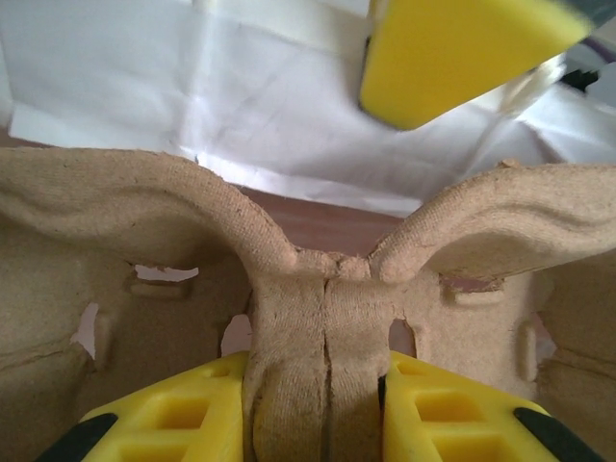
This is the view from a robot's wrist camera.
Input: At what distance from the camera does the brown pulp cup carrier seen at (327,319) appear, in centimetres? Just the number.
Output: 7.5
Input: Quick one: the point at (165,395) nearer the lens than the point at (125,369)? Yes or no?
Output: Yes.
Input: The point at (538,214) vs the point at (492,322): is the first one farther from the camera? Yes or no?
Output: No.
Input: i need the depth for the point at (167,184)
(Unit: centimetres) Just the number.
Output: 7.3
Input: From this vantage point, how far off is the point at (346,354), in centimetres? Just the number.
Output: 7.4
Input: Please tell me the depth of the point at (25,371) as seen from the camera. (Unit: centimetres) Just the number.
Output: 10.0
Input: Measure the straight-line distance from the point at (125,369) to the brown pulp cup carrier seen at (327,319). (Unit: centimetres) Just the number.
Output: 6.8
